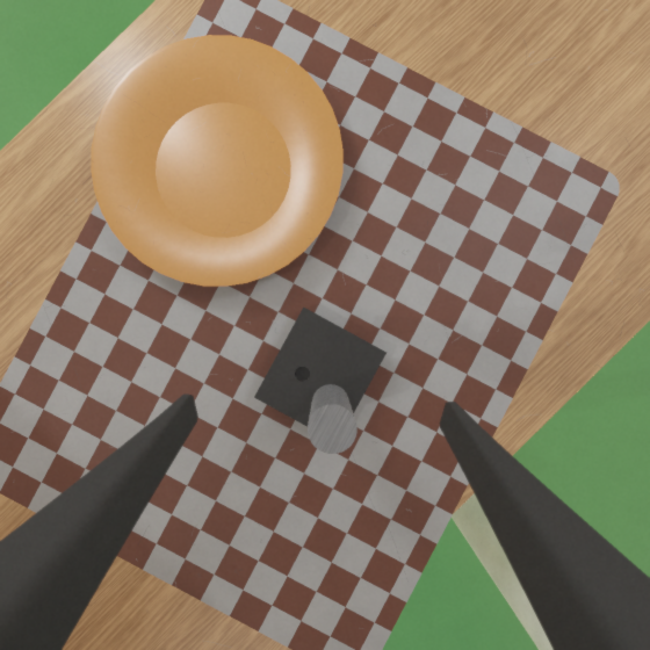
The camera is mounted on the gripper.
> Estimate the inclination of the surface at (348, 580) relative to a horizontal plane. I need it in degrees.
0
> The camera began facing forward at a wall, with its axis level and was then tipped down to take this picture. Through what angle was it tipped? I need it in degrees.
90
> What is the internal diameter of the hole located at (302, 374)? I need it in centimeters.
1.2
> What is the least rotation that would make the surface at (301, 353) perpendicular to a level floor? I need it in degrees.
90
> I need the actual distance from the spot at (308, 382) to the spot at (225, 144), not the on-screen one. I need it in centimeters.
21.3
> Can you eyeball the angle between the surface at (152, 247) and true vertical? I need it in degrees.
75
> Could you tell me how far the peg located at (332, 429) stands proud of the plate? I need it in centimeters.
5.2
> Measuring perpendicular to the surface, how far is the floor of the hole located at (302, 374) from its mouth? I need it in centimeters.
0.5
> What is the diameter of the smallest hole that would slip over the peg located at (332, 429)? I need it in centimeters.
3.0
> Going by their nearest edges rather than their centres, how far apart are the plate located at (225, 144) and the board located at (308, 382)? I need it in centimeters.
3.5
